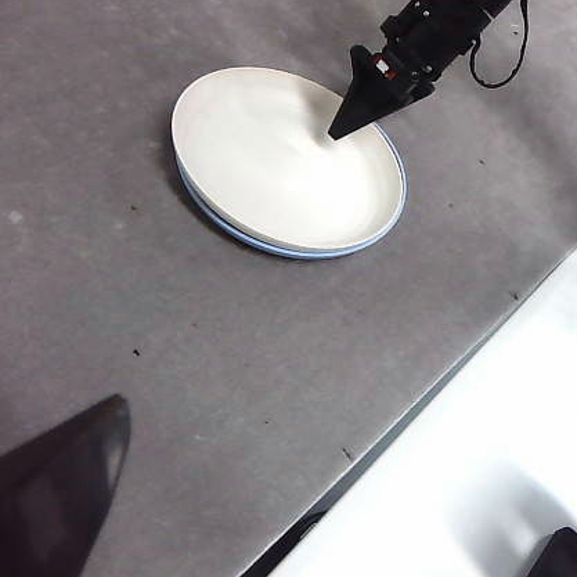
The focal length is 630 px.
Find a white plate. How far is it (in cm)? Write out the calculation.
Location: (258, 154)
Edges: (176, 106), (398, 217)
Apparent size = sqrt((398 - 176)**2 + (217 - 106)**2) = 248 px
True size ~ 20.7 cm
Depth = focal length * true size / apparent size = 630 * 20.7 / 248 = 52.6 cm
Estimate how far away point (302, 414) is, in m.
0.441
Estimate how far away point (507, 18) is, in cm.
84.4
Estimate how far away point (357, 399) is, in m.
0.461
